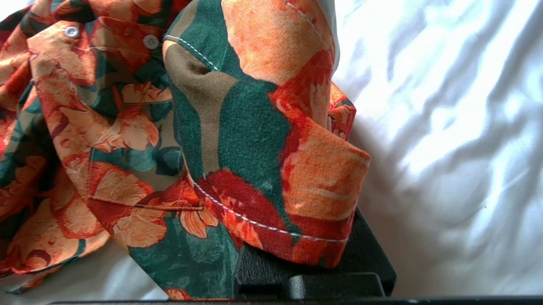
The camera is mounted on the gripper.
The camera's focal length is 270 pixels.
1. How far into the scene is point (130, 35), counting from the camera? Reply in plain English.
Point (130, 35) appears at a camera distance of 22.0cm.
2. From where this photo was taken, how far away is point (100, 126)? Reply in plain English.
Point (100, 126) is at a depth of 21.7cm.
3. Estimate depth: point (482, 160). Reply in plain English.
The depth of point (482, 160) is 19.8cm.
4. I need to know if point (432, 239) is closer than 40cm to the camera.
yes
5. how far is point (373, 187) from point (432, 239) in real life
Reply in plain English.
Straight-line distance, point (432, 239) to point (373, 187): 5.4cm.
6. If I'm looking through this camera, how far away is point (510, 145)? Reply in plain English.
Measured from the camera, point (510, 145) is 19.6cm away.
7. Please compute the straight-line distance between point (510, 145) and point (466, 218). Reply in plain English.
Point (510, 145) and point (466, 218) sit about 6.3cm from each other.
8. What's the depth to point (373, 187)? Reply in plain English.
The camera is separated from point (373, 187) by 21.4cm.
